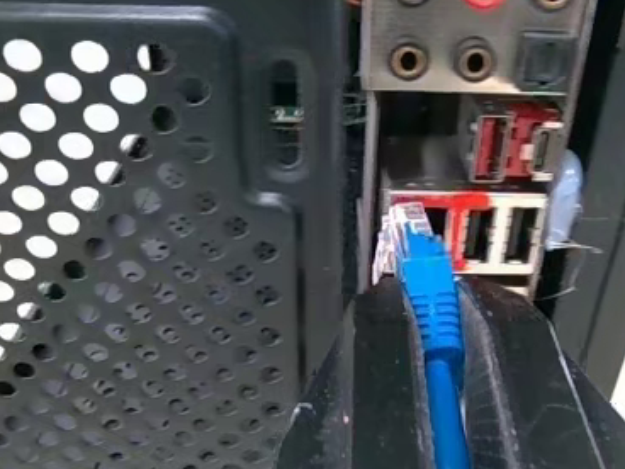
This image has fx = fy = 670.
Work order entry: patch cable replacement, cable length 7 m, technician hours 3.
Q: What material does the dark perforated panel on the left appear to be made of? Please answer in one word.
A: Metal
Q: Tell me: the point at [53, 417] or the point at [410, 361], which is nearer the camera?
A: the point at [410, 361]
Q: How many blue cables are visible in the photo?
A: One blue cable
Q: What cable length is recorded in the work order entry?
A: The recorded cable length is 7 m.
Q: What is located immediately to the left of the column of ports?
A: A dark perforated panel
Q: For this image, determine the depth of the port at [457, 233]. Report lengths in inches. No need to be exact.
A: 5 inches
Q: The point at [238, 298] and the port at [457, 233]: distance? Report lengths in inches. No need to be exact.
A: 2 inches
